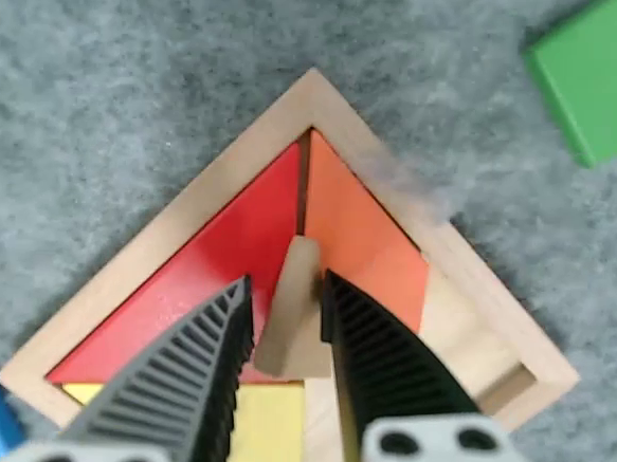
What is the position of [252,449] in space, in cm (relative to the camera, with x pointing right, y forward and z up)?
(-1.7, 14.4, -6.5)

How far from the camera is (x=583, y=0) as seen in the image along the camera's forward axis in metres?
0.112

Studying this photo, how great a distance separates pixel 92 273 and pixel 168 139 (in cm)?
4.5

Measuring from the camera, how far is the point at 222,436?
92 mm

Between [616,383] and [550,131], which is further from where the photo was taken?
[616,383]

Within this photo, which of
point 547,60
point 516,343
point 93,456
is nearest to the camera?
point 93,456

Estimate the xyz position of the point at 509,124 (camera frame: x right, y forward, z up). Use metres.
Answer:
(0.050, 0.122, 0.027)

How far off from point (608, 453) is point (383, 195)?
0.117m

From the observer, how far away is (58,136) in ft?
0.389

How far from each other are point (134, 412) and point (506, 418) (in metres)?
0.106

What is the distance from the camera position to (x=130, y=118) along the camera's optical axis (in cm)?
11.8

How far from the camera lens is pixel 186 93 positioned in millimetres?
116

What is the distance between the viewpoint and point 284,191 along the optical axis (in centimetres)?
11.7

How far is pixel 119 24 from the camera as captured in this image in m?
0.109

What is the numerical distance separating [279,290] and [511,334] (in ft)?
0.211

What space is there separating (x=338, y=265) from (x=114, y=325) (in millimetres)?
61

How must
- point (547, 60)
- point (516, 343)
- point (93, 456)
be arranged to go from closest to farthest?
point (93, 456)
point (547, 60)
point (516, 343)

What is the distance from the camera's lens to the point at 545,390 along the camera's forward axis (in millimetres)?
137

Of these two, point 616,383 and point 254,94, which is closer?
point 254,94

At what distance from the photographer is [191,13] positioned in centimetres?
10.8

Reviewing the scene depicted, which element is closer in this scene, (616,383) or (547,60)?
(547,60)

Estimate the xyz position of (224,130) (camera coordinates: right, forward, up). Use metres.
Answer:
(-0.021, 0.119, 0.025)

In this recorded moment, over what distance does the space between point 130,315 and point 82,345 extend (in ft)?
0.055
